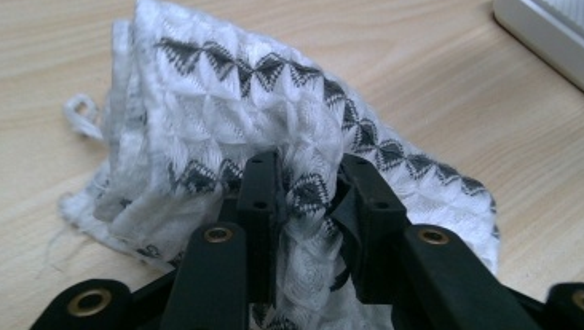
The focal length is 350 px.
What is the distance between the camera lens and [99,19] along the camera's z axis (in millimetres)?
166

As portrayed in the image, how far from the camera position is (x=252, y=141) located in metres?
0.09

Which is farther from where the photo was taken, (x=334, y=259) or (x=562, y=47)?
(x=562, y=47)

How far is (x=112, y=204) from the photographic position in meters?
0.09

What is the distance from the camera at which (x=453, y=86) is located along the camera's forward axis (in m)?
0.18

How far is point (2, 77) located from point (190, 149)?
0.12 metres

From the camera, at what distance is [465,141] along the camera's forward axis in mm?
161

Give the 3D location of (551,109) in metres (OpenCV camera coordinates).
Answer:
(0.133, -0.029, 0.182)

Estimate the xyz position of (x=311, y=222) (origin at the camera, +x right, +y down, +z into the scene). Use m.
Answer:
(0.005, 0.013, 0.080)

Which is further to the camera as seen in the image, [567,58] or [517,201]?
[567,58]

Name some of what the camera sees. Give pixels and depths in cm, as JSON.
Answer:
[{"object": "cloth", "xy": [259, 94], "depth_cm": 8.9}]

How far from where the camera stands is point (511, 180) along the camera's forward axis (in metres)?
0.15

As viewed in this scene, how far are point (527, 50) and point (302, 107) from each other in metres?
0.19

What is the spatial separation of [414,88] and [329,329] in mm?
131

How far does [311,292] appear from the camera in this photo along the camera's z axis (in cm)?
8.1

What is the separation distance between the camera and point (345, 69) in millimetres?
174

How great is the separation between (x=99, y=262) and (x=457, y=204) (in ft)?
0.35

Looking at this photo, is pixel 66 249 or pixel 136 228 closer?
pixel 136 228
